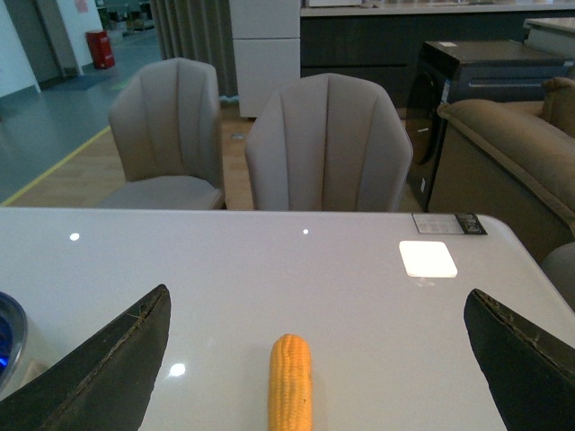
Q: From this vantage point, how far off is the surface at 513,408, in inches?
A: 3.2 in
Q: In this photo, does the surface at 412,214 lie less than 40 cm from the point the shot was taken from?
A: No
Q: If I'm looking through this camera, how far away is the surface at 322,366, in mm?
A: 464 mm
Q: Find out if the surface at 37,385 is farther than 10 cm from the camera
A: No
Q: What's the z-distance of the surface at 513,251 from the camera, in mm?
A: 675 mm
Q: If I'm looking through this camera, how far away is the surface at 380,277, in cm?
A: 61.9 cm
